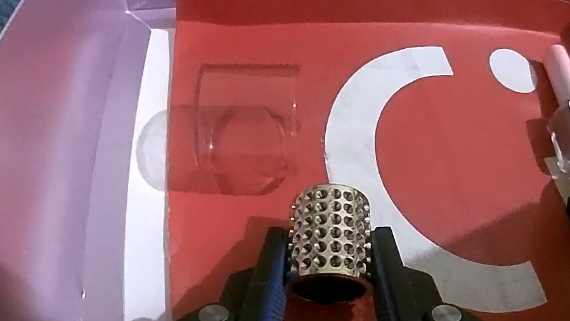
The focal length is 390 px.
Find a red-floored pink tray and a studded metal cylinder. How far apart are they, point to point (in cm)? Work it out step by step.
Red-floored pink tray: pixel (33, 91), depth ≈ 9.2 cm
Studded metal cylinder: pixel (331, 243), depth ≈ 10.4 cm
Gap in the image plane ≈ 9.9 cm
Depth gap = 10.4 - 9.2 = 1.2 cm
Distance = √(gap in the image plane² + depth gap²) = √(9.9² + 1.2²) = 10.0 cm
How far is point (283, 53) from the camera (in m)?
0.179
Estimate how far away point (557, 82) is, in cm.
19.3
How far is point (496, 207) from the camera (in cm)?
15.4
